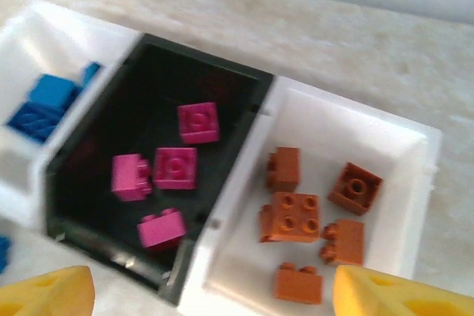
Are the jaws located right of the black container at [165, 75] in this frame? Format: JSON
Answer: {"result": true}
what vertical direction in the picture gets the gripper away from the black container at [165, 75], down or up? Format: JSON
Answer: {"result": "down"}
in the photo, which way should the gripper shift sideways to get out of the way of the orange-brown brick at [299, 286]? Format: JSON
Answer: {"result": "left"}
